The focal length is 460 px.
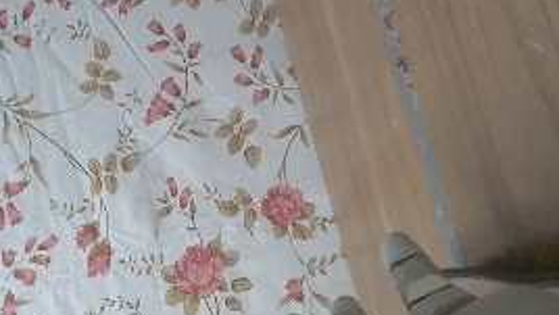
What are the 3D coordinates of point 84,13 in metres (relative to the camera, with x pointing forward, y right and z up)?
(0.579, -0.241, 0.159)

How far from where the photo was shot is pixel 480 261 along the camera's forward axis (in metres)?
0.247

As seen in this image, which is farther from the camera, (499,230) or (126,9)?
(126,9)

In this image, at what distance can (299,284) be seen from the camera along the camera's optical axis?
20.64 inches

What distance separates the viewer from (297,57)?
539 millimetres

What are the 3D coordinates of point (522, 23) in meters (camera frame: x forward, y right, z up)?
(0.188, 0.085, 0.041)

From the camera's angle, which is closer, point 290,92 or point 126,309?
point 126,309

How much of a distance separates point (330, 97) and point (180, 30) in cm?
23.2

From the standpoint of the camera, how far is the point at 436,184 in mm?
276

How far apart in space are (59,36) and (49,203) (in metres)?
0.189

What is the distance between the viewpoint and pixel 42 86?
55.5 centimetres

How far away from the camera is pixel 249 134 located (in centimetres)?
55.9

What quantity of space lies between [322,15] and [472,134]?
0.701ft

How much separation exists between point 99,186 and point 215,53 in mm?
202

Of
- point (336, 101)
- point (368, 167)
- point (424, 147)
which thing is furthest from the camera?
point (336, 101)

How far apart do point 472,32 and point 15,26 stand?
21.53 inches

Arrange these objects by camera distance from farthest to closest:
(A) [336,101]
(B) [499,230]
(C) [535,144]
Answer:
1. (A) [336,101]
2. (B) [499,230]
3. (C) [535,144]

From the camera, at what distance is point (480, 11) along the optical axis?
21.0cm

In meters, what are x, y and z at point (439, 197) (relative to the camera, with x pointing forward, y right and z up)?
(0.277, 0.089, -0.023)

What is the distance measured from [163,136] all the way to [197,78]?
76mm

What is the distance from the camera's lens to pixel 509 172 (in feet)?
0.688

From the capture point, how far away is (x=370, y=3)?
12.36 inches

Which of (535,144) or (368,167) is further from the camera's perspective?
(368,167)
